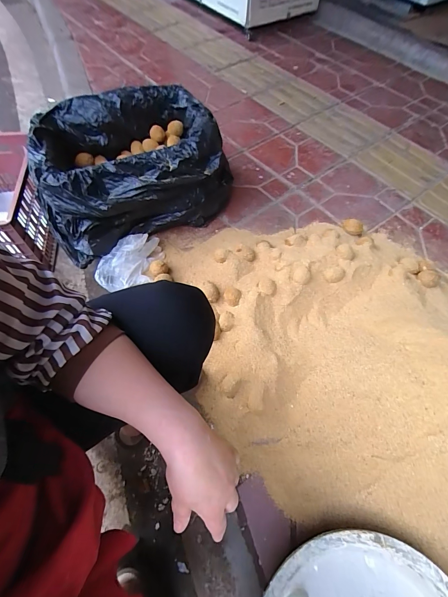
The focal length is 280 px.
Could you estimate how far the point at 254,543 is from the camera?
550 mm

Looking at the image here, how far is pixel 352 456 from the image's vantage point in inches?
22.60

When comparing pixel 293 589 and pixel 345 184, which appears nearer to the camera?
pixel 293 589

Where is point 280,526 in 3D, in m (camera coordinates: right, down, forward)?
(0.121, 0.491, 0.565)

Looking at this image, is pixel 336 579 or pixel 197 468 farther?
pixel 336 579

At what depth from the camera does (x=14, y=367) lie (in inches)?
10.46

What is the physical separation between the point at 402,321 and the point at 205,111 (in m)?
0.83

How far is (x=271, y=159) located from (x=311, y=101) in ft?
1.64

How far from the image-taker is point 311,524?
0.56 meters

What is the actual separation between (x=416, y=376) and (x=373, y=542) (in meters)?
0.32

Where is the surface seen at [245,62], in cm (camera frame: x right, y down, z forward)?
(12.1, -125.5, 164.0)

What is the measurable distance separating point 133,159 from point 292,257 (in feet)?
1.71

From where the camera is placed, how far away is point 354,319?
0.79 m

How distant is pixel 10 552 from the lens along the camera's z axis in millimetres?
238

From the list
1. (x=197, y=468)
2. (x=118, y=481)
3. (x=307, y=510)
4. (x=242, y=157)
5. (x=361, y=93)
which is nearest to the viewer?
(x=197, y=468)

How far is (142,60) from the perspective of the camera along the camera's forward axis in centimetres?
176.8

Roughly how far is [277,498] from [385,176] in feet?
3.87

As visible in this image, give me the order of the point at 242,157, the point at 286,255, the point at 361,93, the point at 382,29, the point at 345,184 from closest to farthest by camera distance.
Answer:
the point at 286,255 → the point at 345,184 → the point at 242,157 → the point at 361,93 → the point at 382,29

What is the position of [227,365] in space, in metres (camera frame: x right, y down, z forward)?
(0.009, 0.179, 0.722)

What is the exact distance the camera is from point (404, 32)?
1707mm

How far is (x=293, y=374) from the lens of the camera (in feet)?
2.30

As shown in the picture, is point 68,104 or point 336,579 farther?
point 68,104

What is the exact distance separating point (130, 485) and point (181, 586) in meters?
0.24
